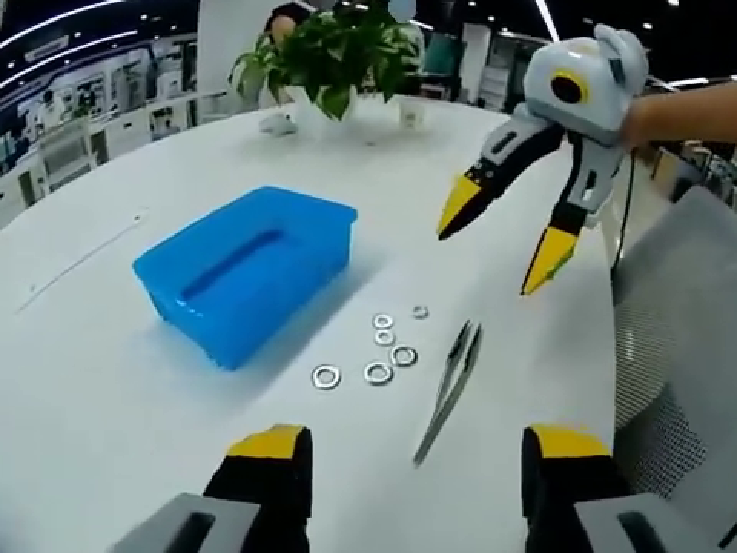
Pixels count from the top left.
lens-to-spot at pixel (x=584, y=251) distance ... 34.5 cm
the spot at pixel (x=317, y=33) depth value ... 51.7 cm
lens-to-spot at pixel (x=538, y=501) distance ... 6.2 cm
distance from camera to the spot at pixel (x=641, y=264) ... 26.9 cm
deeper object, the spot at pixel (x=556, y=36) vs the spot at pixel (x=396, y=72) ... the spot at pixel (x=556, y=36)
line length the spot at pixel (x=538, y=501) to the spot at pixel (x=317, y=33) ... 73.6 cm
